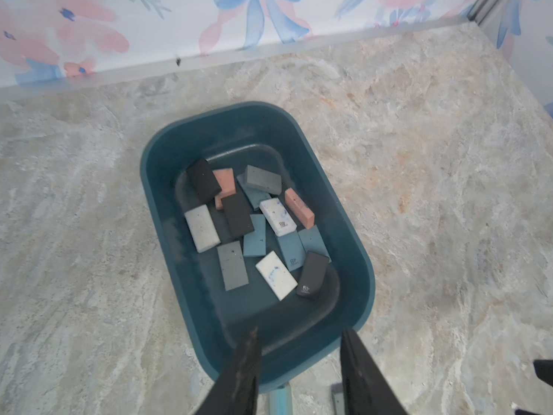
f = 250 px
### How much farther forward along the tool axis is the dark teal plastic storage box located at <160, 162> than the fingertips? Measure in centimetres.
about 18.1 centimetres

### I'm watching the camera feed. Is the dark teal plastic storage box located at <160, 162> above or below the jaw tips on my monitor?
above

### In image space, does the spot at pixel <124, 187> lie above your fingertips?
yes

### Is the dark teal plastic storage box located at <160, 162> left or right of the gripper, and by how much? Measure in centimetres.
14.4 centimetres left

